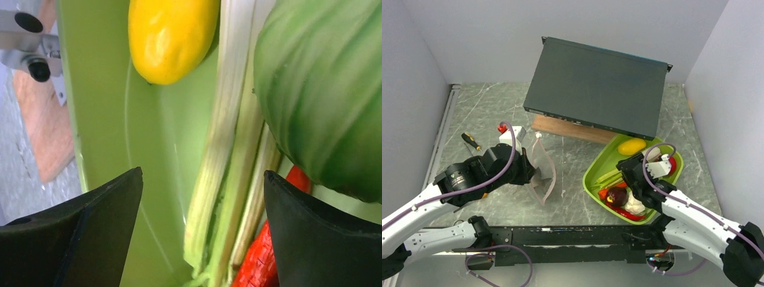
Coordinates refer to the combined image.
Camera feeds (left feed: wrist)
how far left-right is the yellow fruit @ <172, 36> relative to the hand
Left: 2.1 cm.
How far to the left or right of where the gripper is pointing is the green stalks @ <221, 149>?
Right: 1.2 cm.
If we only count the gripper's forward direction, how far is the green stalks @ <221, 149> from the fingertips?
Approx. 2.6 cm.
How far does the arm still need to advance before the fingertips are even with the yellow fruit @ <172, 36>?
Approx. 8.1 cm.
